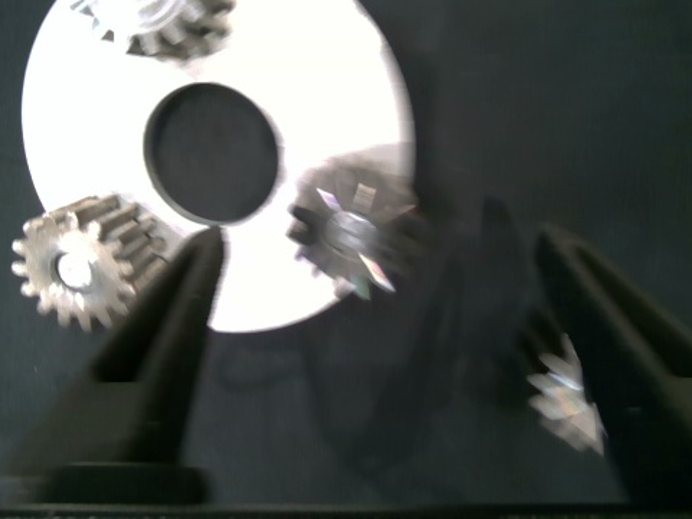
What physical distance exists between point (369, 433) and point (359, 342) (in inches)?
1.79

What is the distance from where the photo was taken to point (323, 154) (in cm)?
16.1

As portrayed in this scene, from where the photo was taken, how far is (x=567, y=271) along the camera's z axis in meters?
0.108

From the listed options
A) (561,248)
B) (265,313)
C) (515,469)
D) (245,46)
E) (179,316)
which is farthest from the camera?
(515,469)

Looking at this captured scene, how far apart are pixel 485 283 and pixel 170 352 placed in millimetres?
130

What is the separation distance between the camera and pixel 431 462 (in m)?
0.210

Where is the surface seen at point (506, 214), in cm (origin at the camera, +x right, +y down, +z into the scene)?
(5.8, -1.7, 17.2)

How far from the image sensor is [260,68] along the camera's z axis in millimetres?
154

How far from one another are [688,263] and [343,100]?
0.141 metres

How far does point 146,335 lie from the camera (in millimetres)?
86

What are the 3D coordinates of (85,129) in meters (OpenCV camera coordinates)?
(-0.091, -0.046, 0.162)

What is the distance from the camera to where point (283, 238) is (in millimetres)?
171

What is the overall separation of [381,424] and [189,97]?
153 mm

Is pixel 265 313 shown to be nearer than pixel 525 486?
Yes

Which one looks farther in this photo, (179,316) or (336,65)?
(336,65)

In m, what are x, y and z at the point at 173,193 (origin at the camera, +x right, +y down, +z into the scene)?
(-0.064, -0.024, 0.173)

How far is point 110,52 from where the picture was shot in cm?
15.4

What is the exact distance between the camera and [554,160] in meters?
0.165

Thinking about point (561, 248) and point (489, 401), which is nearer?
point (561, 248)

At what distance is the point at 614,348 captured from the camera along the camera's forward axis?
90mm

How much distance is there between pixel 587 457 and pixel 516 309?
82 mm

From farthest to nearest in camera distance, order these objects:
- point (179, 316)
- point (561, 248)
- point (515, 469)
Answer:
point (515, 469)
point (561, 248)
point (179, 316)

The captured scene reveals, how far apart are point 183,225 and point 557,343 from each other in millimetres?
152
